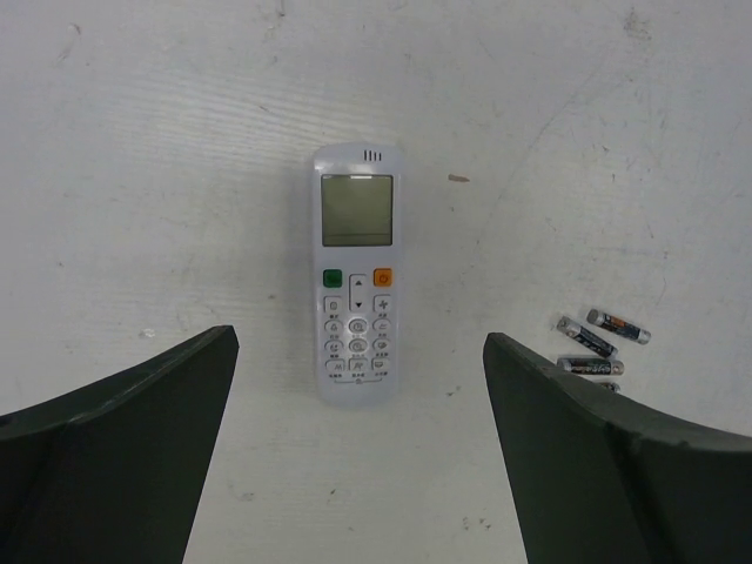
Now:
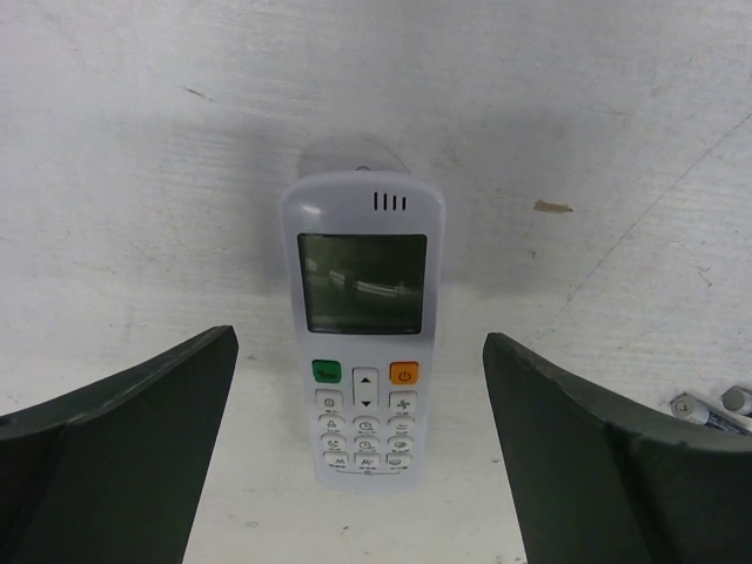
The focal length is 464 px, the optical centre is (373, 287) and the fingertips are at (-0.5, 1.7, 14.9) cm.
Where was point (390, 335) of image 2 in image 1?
[374, 246]
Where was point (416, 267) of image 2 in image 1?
[388, 197]
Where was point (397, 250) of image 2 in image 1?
[376, 186]
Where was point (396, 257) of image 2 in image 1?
[376, 191]
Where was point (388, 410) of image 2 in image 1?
[373, 312]
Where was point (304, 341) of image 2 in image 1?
[319, 254]
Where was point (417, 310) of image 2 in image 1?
[389, 227]
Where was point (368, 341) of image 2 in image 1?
[360, 251]
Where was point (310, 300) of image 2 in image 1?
[325, 221]
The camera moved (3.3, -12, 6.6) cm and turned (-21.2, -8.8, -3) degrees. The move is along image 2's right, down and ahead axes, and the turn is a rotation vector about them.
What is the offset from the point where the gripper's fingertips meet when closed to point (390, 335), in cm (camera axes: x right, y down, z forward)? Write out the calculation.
Match in image 1: (374, 246)
Lens distortion: small
Without the rotation = (374, 246) rotated by (21.2, 8.8, 3) degrees = (458, 58)
Disparity in y = 58 - 335 = -277 px
Pixels from centre = 58 - 287 = -229 px
Depth = (focal length * move down - pixels from centre * move ahead) / disparity = (464 * (-12) - (-229) * 6.6) / (-277) = (-5568 - (-1511.4)) / (-277) = -4056.6 / (-277) = 14.6 cm
Right of the camera = (x - centre x) * depth / focal length = (390 - 373) * 14.6 / 464 = 0.5 cm
Down from the camera = (y - centre y) * depth / focal length = (335 - 287) * 14.6 / 464 = 1.5 cm
From the fingertips = (right, down, depth) - fingertips = (0.5, 1.5, 14.6) - (-0.5, 1.7, 14.9) = (1.0, -0.2, -0.3) cm
Would the fingertips close on that exact spot? yes
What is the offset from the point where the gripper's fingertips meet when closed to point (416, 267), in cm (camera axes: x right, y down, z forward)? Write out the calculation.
Match in image 1: (388, 197)
Lens distortion: small
Without the rotation = (388, 197) rotated by (21.2, 8.8, 3) degrees = (480, -6)
Disparity in y = -6 - 267 = -273 px
Pixels from centre = -6 - 287 = -293 px
Depth = (focal length * move down - pixels from centre * move ahead) / disparity = (464 * (-12) - (-293) * 6.6) / (-273) = (-5568 - (-1933.8)) / (-273) = -3634.2 / (-273) = 13.3 cm
Right of the camera = (x - centre x) * depth / focal length = (416 - 373) * 13.3 / 464 = 1.2 cm
Down from the camera = (y - centre y) * depth / focal length = (267 - 287) * 13.3 / 464 = -0.6 cm
From the fingertips = (right, down, depth) - fingertips = (1.2, -0.6, 13.3) - (-0.5, 1.7, 14.9) = (1.7, -2.3, -1.6) cm
Would the fingertips close on that exact spot? no
